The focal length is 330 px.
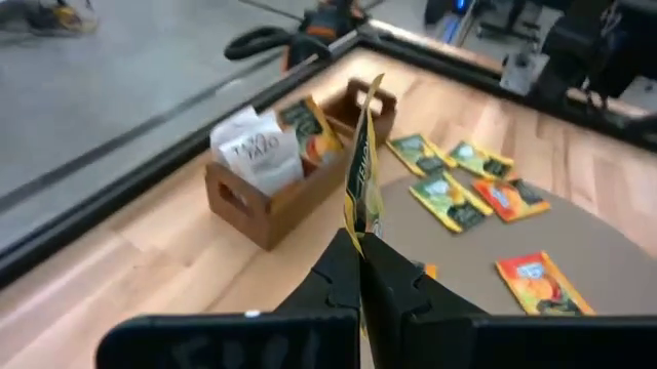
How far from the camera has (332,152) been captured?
1.222 feet

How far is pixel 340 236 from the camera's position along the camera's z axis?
10.2cm

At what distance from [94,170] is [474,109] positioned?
1.612 meters

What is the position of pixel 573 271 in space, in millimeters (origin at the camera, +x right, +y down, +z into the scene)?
(249, 86, 339)

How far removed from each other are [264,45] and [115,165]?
36.74 inches

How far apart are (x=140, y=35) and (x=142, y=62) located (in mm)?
433

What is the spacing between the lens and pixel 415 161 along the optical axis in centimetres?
43.0

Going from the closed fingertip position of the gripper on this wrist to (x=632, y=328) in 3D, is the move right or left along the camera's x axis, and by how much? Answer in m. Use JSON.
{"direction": "right", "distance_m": 0.023}

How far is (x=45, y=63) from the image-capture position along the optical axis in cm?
205.9

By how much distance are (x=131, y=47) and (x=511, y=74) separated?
2588 mm

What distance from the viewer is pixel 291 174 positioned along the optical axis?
1.066 feet

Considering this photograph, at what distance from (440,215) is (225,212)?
228mm

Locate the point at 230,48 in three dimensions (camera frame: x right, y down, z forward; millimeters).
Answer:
(-550, -758, 1804)

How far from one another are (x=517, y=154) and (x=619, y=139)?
221 millimetres

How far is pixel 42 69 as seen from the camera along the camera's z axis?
2010 millimetres

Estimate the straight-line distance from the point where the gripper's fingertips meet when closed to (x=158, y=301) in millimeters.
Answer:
222

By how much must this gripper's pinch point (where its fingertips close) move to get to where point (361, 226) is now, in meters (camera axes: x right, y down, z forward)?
(0.000, -0.006, 0.002)

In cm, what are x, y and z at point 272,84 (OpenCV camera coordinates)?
(-8.7, -15.3, 49.2)

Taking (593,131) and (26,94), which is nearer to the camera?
(593,131)

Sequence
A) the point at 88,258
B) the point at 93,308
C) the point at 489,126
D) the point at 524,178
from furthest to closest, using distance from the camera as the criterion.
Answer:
the point at 489,126
the point at 524,178
the point at 88,258
the point at 93,308

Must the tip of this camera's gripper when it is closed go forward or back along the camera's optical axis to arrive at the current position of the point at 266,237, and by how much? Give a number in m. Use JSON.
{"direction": "forward", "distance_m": 0.185}

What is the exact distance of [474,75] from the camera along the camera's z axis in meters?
0.617

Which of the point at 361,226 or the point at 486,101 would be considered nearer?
the point at 361,226

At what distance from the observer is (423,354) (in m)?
0.053

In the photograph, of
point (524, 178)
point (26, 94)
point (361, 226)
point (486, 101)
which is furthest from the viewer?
point (26, 94)

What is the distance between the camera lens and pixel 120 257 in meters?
0.281
